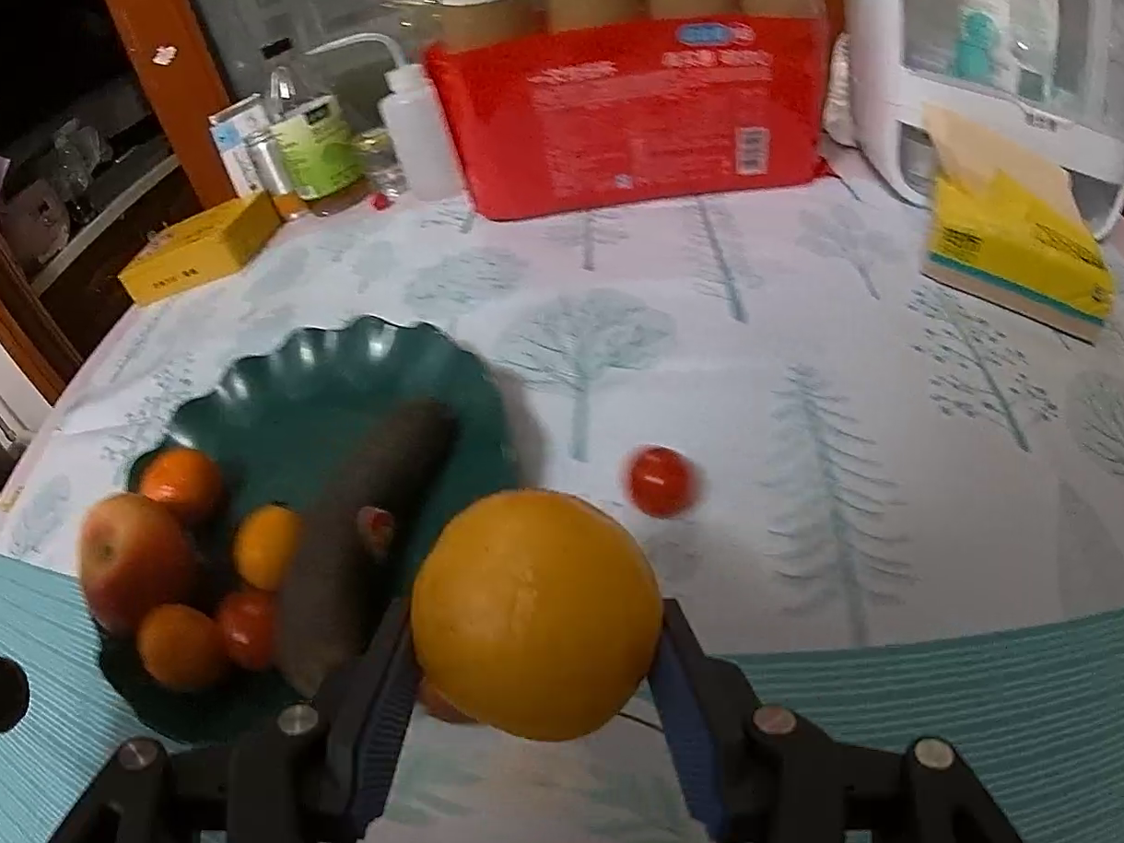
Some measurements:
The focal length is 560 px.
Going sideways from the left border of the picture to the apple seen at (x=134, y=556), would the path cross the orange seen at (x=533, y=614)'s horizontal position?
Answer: no
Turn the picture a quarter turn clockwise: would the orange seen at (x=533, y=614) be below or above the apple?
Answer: below
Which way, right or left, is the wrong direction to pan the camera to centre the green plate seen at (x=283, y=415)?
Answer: right
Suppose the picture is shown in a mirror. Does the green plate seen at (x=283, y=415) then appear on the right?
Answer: yes
